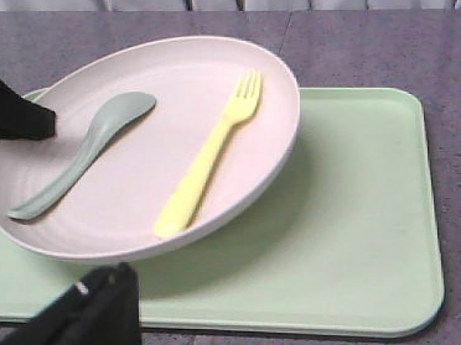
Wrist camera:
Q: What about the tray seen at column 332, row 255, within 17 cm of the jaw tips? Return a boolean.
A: False
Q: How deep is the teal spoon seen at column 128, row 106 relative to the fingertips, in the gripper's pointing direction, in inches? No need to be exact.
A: The teal spoon seen at column 128, row 106 is 16 in ahead.
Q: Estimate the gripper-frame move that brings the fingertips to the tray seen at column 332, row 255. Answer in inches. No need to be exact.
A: Using the gripper's own axes, the move from the fingertips to the tray seen at column 332, row 255 is 1 in to the right, 6 in down and 10 in forward.
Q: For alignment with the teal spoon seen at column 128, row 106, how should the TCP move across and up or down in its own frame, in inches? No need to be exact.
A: It's 6 in to the left and 3 in down in the gripper's frame.
